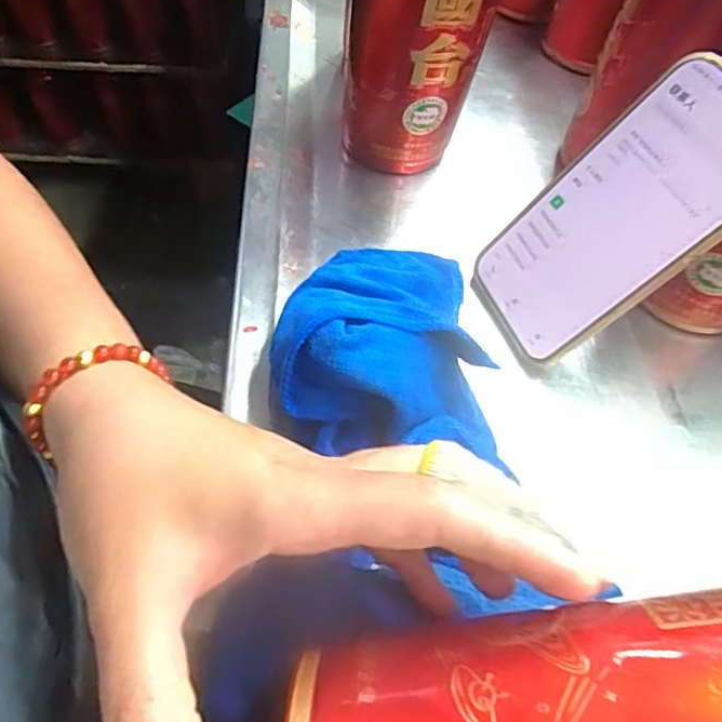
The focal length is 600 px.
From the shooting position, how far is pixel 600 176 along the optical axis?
29.5 cm

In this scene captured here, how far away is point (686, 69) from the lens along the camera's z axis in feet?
0.850

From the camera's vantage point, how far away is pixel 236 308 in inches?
12.79

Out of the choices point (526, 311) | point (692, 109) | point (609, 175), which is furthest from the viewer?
point (526, 311)

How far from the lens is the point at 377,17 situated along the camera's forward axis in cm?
31.6

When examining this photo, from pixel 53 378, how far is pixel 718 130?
28.2 centimetres

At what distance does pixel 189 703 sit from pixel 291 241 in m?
0.243

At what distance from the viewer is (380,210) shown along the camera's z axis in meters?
0.381

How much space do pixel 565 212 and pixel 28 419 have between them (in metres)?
0.261

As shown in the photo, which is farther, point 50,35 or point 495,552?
point 50,35

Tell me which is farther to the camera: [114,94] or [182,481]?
[114,94]

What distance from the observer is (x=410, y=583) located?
0.748 ft

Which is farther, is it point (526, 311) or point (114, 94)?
point (114, 94)

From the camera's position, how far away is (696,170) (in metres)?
0.261

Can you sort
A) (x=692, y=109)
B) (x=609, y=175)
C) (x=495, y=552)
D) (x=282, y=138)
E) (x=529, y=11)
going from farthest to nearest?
1. (x=529, y=11)
2. (x=282, y=138)
3. (x=609, y=175)
4. (x=692, y=109)
5. (x=495, y=552)

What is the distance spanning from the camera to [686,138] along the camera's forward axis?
0.864ft

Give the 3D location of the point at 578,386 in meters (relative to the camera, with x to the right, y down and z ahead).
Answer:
(0.116, 0.010, 0.338)

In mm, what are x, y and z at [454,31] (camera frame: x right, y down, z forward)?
(50, -176, 300)

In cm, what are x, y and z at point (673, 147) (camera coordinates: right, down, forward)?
(14.1, -9.8, 26.8)

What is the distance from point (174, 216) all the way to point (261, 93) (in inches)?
33.96

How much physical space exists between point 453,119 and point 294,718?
32.0 cm

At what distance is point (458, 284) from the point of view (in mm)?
337

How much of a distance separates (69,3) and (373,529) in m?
1.093
